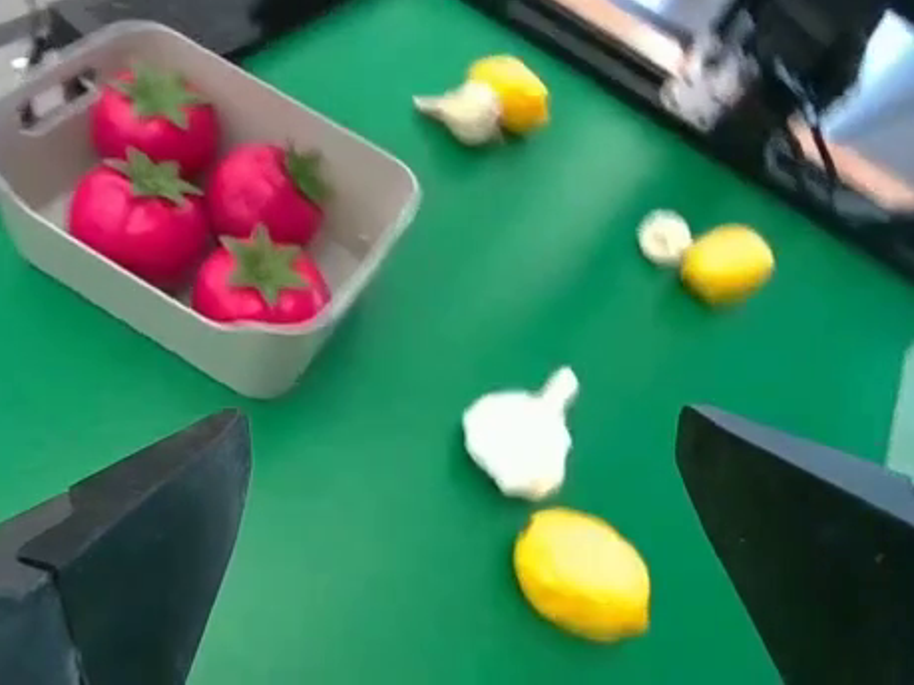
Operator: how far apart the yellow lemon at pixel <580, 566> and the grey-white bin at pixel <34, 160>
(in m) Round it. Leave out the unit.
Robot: 0.35
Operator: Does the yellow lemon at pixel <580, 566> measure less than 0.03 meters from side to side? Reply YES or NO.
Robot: NO.
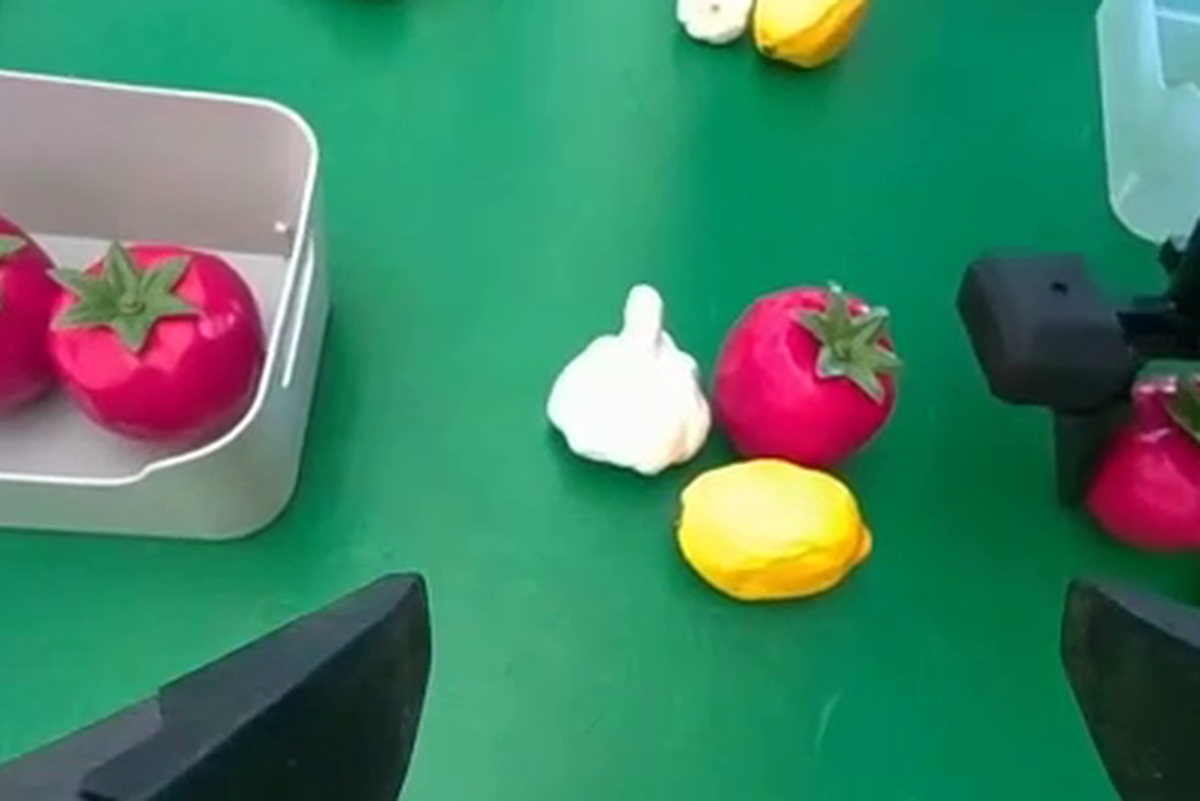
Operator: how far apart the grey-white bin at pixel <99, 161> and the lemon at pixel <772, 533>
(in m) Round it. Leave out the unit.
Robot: 0.28
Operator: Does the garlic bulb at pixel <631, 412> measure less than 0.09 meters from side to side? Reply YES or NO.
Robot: YES.
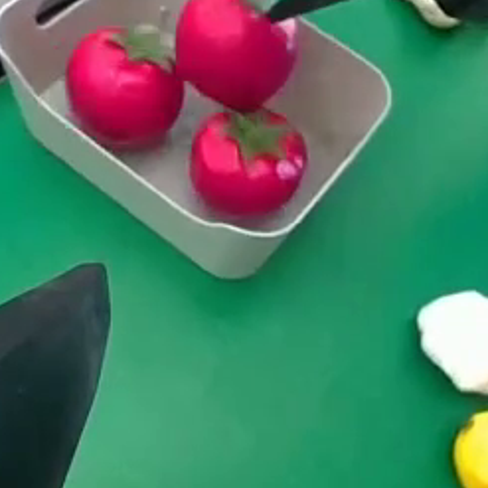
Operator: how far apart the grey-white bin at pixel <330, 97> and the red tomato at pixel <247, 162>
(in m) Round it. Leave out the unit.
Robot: 0.09
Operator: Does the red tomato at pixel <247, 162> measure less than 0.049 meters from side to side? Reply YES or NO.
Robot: NO.
